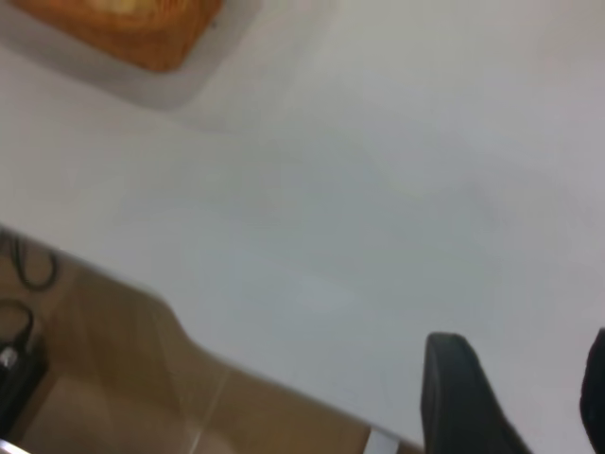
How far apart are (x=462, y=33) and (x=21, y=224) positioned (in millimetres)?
419

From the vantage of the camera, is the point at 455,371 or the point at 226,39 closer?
the point at 455,371

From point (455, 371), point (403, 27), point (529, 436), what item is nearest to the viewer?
point (455, 371)

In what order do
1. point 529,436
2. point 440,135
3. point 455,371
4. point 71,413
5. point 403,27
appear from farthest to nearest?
point 71,413, point 403,27, point 440,135, point 529,436, point 455,371

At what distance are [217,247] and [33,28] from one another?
26.5cm

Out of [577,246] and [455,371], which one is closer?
[455,371]

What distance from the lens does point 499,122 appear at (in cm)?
50.6

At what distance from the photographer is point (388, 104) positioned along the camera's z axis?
0.506 metres

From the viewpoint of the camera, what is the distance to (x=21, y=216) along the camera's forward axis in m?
0.444

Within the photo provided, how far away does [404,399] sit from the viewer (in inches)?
16.06

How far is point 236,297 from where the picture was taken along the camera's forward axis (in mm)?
429

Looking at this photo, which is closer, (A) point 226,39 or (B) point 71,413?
(A) point 226,39

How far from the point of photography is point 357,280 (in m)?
0.441

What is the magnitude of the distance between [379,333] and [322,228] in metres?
0.093

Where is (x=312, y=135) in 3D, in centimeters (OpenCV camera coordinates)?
(1.3, -8.2, 48.9)

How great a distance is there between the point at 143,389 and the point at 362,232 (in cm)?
97.1

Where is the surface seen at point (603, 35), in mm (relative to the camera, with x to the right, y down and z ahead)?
(292, -188, 552)

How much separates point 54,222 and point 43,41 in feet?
0.576

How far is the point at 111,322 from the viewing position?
52.20 inches

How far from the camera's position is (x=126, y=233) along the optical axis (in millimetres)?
446

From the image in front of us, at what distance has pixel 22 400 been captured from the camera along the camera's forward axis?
124.1 cm

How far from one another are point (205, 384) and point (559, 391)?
38.40 inches

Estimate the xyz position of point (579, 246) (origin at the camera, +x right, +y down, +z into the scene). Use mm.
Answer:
(226, 12, 464)
